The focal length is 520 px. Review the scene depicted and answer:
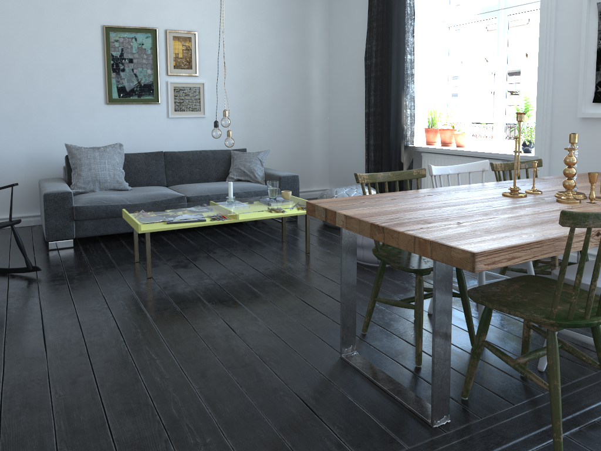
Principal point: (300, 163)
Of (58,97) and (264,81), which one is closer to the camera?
(58,97)

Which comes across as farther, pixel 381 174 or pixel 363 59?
pixel 363 59

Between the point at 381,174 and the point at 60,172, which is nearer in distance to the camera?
the point at 381,174

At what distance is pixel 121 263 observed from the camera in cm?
387

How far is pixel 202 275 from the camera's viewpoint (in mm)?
3581

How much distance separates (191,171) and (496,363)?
3864mm

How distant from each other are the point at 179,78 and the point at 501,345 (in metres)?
4.43

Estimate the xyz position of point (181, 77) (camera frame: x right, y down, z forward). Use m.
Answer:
(-1.34, -0.97, 5.80)

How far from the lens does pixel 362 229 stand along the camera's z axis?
2.00 metres

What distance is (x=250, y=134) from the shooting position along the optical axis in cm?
626

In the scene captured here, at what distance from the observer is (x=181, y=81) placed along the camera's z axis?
19.0 feet

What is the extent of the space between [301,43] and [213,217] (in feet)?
11.0

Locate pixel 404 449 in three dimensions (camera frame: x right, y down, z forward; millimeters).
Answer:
(348, 958, 1735)

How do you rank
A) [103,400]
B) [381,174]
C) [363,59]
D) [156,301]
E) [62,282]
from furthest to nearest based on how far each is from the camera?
[363,59], [62,282], [156,301], [381,174], [103,400]

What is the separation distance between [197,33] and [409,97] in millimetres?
2487

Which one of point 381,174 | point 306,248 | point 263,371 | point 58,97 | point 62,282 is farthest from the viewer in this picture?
point 58,97

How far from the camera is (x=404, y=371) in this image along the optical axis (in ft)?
7.40

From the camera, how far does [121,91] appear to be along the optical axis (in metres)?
5.51

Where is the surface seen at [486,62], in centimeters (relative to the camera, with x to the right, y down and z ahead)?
(182, -99, 507)

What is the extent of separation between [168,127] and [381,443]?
15.0 ft

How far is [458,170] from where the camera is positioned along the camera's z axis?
2.99 m

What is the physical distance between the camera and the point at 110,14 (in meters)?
5.39

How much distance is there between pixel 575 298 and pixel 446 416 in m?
0.64
